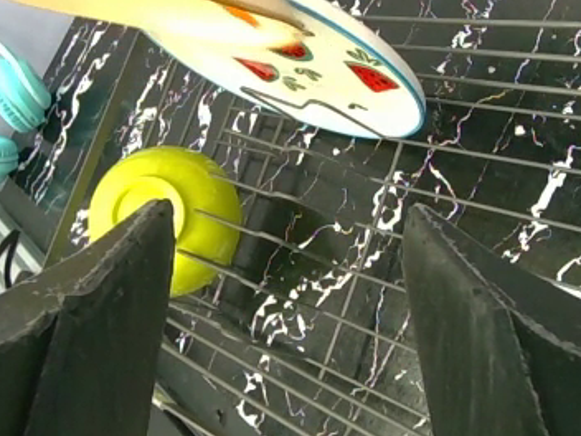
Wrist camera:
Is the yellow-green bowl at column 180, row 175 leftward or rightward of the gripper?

Left

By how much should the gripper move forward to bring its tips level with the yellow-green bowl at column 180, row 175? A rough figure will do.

~7 inches

